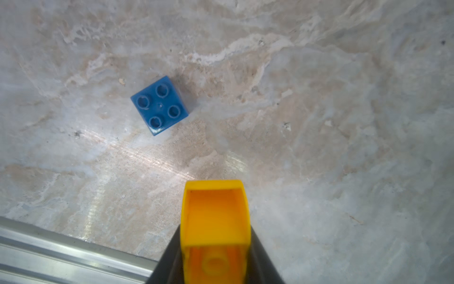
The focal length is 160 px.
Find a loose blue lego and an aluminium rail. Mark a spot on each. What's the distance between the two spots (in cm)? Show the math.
Loose blue lego: at (159, 105), depth ≈ 12.0 cm
Aluminium rail: at (61, 251), depth ≈ 16.1 cm
Offset in the image plane ≈ 17.3 cm
Depth offset = 16.1 − 12.0 = 4.1 cm
Total distance = √(offset in the image plane² + depth offset²) = √(17.3² + 4.1²) = 17.8 cm
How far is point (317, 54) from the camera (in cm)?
14.3
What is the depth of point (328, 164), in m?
0.170
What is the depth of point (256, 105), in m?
0.148
